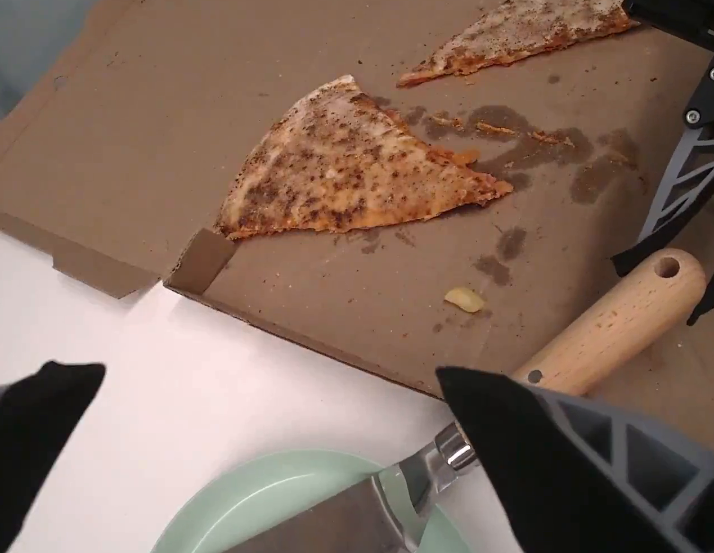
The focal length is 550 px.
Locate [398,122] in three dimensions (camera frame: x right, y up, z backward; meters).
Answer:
(0.035, 0.117, -0.421)

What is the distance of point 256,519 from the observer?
11.44 inches

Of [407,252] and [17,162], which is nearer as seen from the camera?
[407,252]

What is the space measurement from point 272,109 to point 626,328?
0.373 m

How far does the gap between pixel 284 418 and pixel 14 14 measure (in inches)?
28.66

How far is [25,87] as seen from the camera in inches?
28.37

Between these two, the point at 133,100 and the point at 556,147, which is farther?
the point at 133,100

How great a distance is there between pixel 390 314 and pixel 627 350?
142mm

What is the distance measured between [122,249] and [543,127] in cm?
35.0

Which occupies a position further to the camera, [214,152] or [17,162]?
[17,162]

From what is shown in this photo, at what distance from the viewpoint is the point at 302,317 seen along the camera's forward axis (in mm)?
358

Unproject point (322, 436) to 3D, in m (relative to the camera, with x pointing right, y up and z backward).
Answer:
(-0.018, -0.091, -0.313)

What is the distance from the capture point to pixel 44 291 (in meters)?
0.465

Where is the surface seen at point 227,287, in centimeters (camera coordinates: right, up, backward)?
(-9.1, -1.0, -39.1)

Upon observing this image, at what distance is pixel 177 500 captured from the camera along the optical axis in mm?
316

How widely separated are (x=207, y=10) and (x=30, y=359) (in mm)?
484

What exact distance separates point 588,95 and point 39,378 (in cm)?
39.3

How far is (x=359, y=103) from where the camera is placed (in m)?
0.436

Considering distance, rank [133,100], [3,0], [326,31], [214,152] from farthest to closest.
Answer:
[3,0], [133,100], [326,31], [214,152]

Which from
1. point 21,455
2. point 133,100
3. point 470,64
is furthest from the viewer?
point 133,100

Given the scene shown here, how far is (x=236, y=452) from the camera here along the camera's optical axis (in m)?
0.323

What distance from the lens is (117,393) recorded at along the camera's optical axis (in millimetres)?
374

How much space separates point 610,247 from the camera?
31.9 cm
